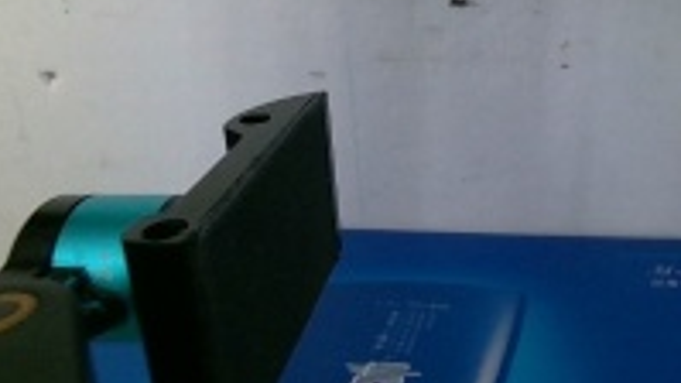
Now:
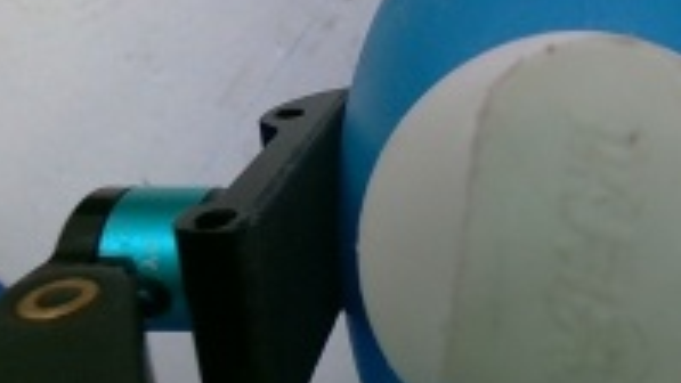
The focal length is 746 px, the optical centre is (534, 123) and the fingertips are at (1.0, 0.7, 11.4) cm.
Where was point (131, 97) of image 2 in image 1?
[252, 17]
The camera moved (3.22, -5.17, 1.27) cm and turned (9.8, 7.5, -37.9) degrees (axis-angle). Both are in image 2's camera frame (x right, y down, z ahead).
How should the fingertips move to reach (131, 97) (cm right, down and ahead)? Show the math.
Same point in image 1: (252, 17)
Lens distortion: small
Without the rotation = (252, 17) rotated by (-9.8, -7.5, 37.9) degrees = (241, -51)
Parallax in y = -51 - 97 = -148 px
Pixels from centre = -51 - 123 = -174 px
Depth = (focal length * move down - pixels from centre * move ahead) / parallax = (746 * (-5.17) - (-174) * 1.27) / (-148) = (-3856.82 - (-220.98)) / (-148) = -3635.84 / (-148) = 24.6 cm
Right of the camera = (x - centre x) * depth / focal length = (131 - 534) * 24.6 / 746 = -13.3 cm
Down from the camera = (y - centre y) * depth / focal length = (97 - 123) * 24.6 / 746 = -0.9 cm
From the fingertips = (right, down, depth) - fingertips = (-13.3, -0.9, 24.6) - (1.0, 0.7, 11.4) = (-14.3, -1.6, 13.2) cm
Is that point where the fingertips would close? no
